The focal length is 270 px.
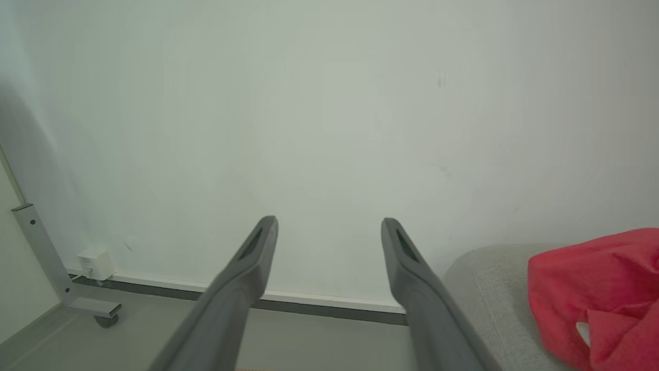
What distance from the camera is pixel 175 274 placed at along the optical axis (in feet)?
2.624

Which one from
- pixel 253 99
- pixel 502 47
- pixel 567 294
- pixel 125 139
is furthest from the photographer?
pixel 125 139

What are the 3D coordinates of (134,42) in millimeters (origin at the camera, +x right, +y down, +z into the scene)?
(-423, -311, 582)

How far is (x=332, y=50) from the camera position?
50.7 cm

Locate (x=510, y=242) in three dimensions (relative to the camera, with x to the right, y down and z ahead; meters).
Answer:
(0.391, 0.121, 0.547)

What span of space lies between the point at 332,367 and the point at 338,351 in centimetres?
4.5

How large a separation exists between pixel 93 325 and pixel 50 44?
2.514 feet

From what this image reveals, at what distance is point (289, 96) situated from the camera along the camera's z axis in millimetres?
551

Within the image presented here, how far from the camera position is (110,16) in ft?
1.882

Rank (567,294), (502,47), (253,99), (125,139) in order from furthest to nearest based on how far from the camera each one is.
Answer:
1. (125,139)
2. (253,99)
3. (502,47)
4. (567,294)

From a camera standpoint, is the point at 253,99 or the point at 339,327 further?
the point at 339,327

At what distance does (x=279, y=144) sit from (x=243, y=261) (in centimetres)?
52.6

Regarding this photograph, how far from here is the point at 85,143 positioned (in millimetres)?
703

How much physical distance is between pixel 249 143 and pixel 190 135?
0.491 feet

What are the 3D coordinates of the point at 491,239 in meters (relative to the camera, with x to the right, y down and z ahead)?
(0.352, 0.117, 0.554)

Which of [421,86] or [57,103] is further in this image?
[57,103]

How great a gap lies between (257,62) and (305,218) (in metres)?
0.349

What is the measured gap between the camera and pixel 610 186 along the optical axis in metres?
0.467

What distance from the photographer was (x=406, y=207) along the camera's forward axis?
57.4 cm

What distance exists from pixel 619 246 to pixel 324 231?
504 mm

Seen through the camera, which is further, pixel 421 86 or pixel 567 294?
pixel 421 86

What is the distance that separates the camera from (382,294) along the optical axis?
2.177 ft

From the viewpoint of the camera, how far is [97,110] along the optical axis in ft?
2.166
